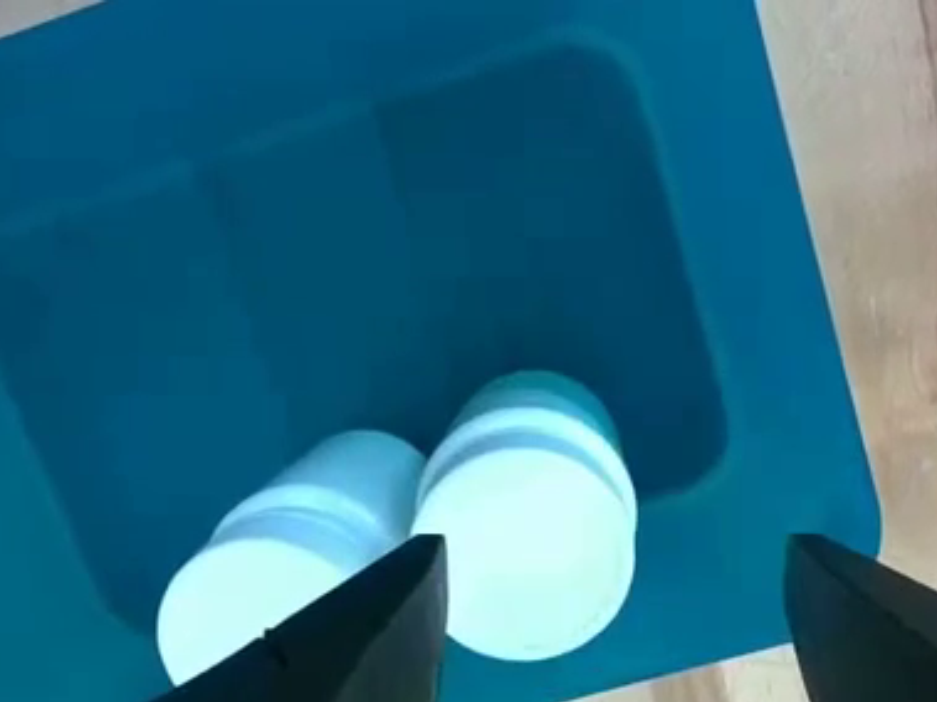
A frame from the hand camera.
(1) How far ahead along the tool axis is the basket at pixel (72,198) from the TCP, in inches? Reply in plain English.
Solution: Approximately 3.8in.
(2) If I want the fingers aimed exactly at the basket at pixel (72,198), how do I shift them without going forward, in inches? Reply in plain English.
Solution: Adjust 4.9in to the left and 1.7in up.
